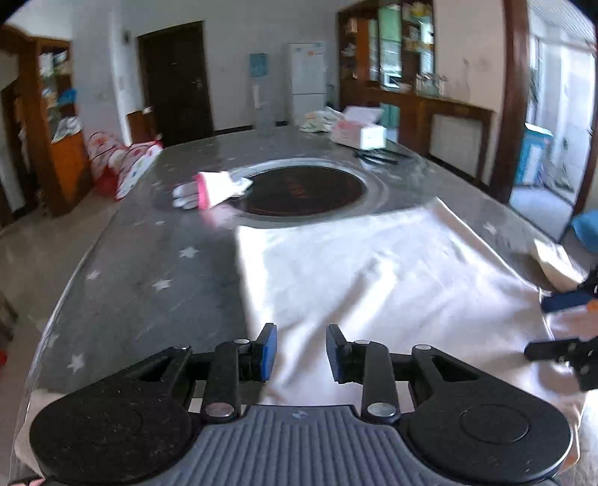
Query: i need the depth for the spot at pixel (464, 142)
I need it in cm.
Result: 202.5
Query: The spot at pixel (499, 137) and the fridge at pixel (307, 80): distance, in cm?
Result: 274.4
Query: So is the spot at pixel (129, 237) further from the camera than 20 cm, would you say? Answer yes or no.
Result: yes
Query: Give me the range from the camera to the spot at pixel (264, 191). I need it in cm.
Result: 40.0
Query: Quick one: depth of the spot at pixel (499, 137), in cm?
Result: 157.3
